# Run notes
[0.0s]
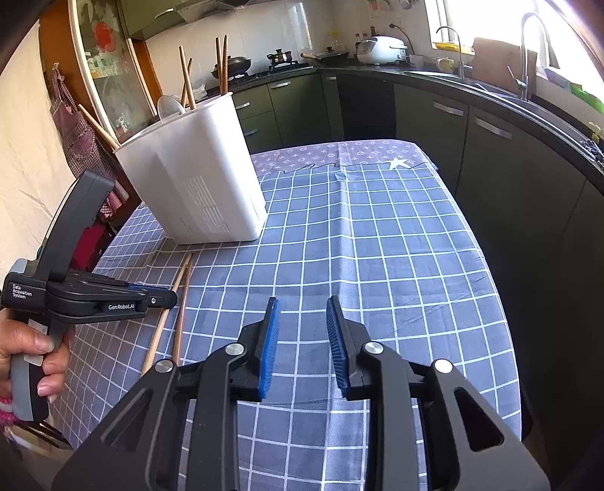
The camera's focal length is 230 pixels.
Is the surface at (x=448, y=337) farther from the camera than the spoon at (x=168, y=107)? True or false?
false

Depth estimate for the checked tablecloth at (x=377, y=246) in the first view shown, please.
223mm

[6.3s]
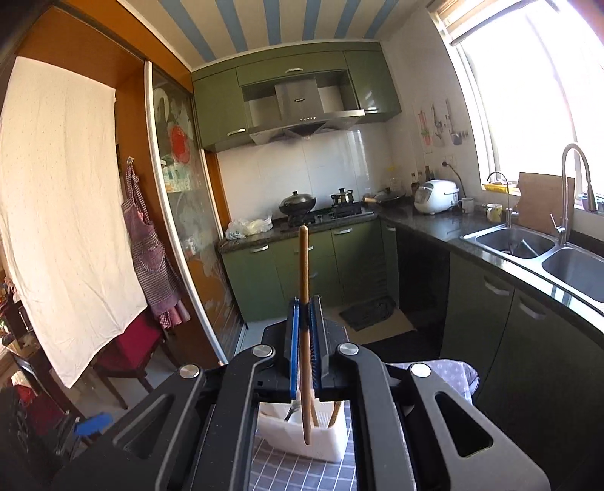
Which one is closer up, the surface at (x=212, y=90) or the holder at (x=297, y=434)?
the holder at (x=297, y=434)

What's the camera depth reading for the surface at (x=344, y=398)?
67mm

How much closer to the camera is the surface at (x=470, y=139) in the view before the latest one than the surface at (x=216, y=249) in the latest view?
1278mm

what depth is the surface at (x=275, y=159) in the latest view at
2104mm

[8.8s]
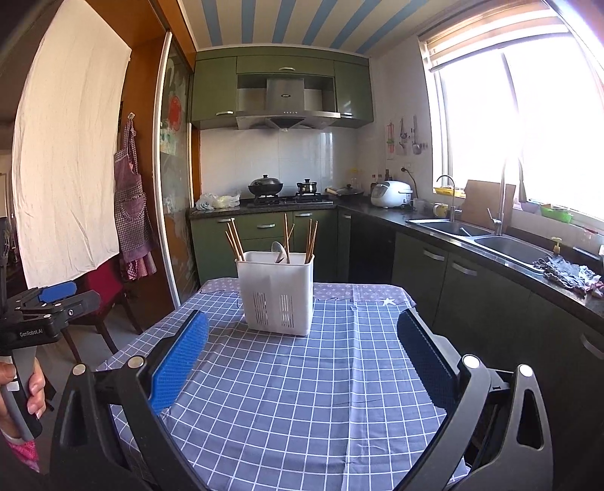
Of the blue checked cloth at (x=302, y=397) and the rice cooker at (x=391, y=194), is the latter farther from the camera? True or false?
true

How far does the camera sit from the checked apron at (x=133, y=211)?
1106mm

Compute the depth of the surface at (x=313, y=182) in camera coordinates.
2236mm

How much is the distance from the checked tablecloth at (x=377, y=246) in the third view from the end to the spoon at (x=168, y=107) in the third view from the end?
262mm

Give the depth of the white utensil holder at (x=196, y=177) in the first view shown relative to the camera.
200mm

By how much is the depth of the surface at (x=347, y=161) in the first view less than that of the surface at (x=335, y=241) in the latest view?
1747mm

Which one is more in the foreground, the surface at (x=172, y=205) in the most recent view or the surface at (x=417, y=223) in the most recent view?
the surface at (x=417, y=223) in the most recent view

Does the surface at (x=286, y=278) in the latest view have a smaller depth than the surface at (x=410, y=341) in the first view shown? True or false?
false

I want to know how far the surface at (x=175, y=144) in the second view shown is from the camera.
1295mm

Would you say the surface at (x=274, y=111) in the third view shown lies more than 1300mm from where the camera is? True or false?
true

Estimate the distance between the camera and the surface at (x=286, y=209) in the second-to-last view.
1883mm

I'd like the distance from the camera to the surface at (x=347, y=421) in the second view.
354mm

